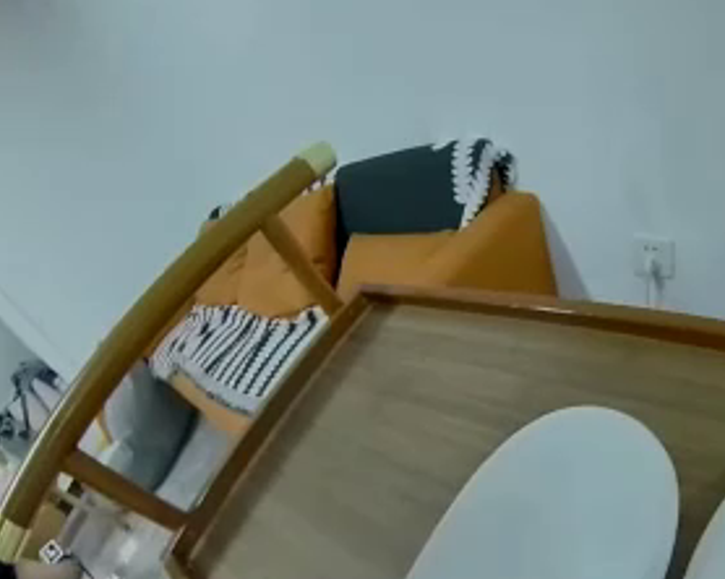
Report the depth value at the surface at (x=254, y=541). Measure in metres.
0.254 metres
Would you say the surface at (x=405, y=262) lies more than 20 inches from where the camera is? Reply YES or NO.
YES
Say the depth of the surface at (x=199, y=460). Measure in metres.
1.830 metres
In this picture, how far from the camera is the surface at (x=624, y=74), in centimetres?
54.2 centimetres
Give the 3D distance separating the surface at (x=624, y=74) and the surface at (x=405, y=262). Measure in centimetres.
57.5 centimetres
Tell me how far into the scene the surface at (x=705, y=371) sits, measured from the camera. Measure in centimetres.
15.5 centimetres
